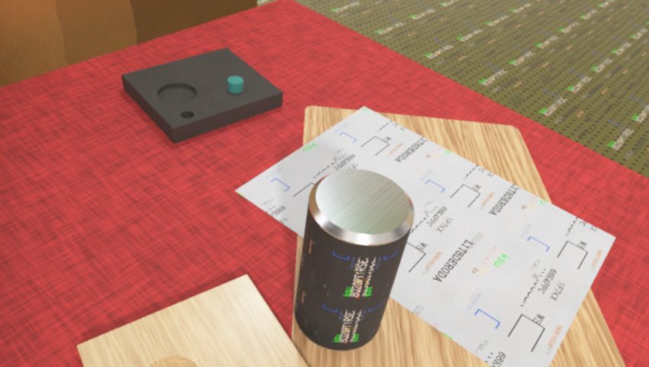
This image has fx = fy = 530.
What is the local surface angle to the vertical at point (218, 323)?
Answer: about 90°
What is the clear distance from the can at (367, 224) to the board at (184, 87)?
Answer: about 21.8 centimetres
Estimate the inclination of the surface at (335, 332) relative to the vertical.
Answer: about 0°
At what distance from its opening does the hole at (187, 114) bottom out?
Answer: about 0.6 centimetres
